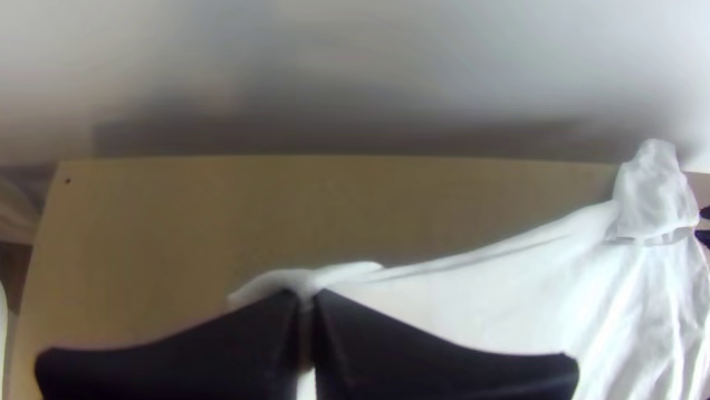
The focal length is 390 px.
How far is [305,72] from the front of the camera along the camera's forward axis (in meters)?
0.425

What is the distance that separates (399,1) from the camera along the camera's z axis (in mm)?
350

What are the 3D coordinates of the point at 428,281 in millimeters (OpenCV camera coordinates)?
(62, 67, 312)

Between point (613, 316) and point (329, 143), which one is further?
point (329, 143)

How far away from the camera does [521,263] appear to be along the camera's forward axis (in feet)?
1.050

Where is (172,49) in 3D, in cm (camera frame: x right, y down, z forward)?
(-20.1, -17.1, 37.5)

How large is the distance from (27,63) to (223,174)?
33.7cm

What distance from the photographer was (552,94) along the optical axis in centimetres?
46.5

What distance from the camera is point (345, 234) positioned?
332 mm

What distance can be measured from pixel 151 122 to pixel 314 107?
0.754 ft

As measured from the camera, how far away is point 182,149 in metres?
0.531

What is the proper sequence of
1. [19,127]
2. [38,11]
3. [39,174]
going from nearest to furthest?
[38,11], [19,127], [39,174]

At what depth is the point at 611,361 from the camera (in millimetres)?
286

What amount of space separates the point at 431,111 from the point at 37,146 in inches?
25.43

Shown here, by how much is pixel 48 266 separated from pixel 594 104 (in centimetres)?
71.4

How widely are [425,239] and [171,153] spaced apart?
40.9 centimetres

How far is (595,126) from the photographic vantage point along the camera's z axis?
0.521 metres

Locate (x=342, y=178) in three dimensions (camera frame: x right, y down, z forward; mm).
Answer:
(-12, -20, 358)

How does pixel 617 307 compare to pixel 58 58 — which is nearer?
pixel 617 307

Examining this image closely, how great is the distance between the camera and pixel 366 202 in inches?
13.69

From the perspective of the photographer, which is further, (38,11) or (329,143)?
(329,143)

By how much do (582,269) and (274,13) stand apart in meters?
0.396

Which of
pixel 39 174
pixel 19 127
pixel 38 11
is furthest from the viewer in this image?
pixel 39 174
